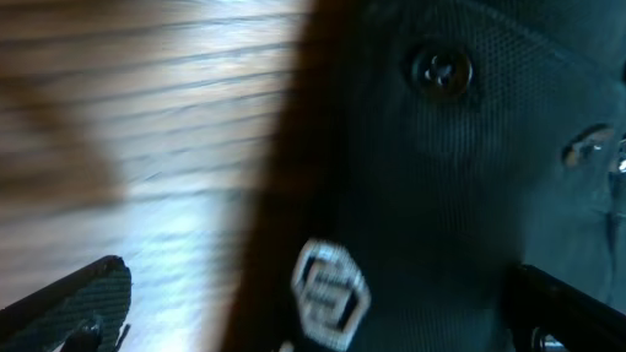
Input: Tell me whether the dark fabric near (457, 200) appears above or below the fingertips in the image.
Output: above
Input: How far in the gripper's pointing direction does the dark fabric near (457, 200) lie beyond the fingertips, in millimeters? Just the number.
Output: 7
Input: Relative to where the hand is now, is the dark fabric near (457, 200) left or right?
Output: right
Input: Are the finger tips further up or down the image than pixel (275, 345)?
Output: up
